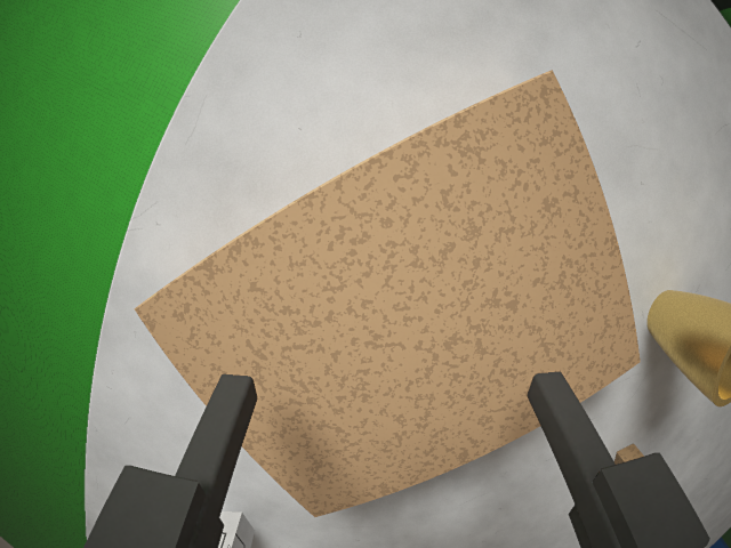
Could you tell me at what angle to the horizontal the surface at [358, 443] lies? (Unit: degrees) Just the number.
0
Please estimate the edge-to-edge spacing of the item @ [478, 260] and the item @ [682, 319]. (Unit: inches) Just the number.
1.1
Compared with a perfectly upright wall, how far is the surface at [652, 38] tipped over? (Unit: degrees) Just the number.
90
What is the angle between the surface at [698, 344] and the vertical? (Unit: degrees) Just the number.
5
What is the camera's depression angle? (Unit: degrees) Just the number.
73
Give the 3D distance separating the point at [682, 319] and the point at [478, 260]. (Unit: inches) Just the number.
5.4
